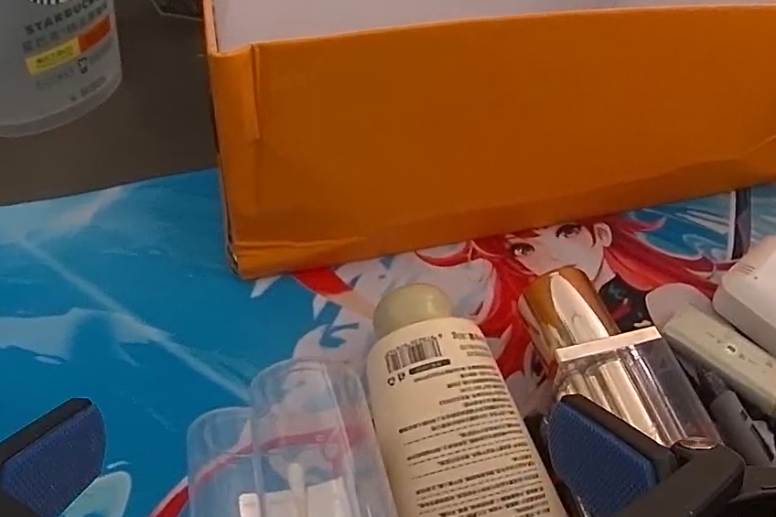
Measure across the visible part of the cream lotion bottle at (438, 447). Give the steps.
Actual size ≈ 4.4 cm
Endpoints: (386, 472), (518, 410)
Apparent size = √((518 - 386)² + (472 - 410)²) = 146 px
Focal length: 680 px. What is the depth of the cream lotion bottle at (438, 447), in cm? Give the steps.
Depth = focal length × actual size / apparent size = 680 × 4.4 / 146 = 20.5 cm
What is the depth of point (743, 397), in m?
0.214
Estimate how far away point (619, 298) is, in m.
0.262
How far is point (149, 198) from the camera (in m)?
0.334
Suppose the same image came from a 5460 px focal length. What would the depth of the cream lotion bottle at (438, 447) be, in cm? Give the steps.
Depth = focal length × actual size / apparent size = 5460 × 4.4 / 146 = 164.5 cm
